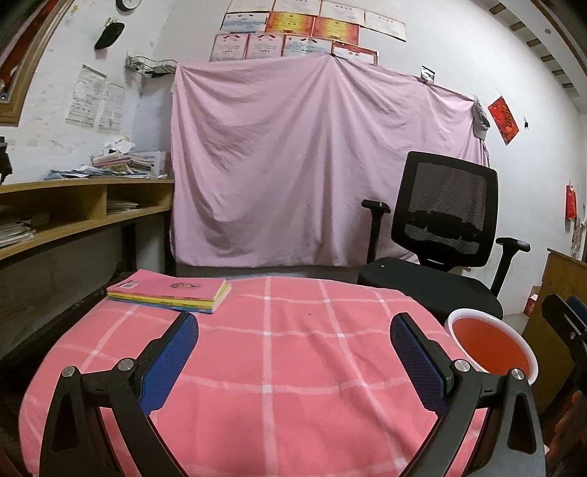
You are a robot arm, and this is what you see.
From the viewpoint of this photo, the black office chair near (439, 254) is 87.9 centimeters away.
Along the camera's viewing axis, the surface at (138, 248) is 116.3 centimeters out.
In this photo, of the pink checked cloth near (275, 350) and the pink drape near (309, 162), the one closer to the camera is the pink checked cloth.
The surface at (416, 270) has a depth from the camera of 76.2 centimeters.
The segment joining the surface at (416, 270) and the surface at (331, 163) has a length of 63.0 centimeters.
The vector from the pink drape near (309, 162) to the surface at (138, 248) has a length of 107.7 centimeters.
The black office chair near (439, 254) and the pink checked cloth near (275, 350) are 90.4 centimeters apart.
